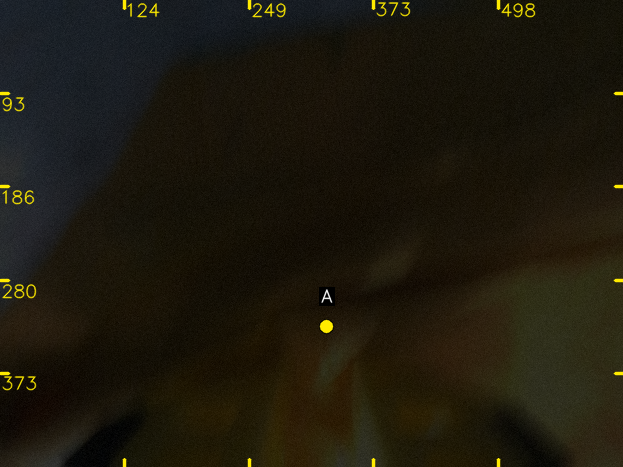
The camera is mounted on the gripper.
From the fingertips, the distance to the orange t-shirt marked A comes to 2cm.
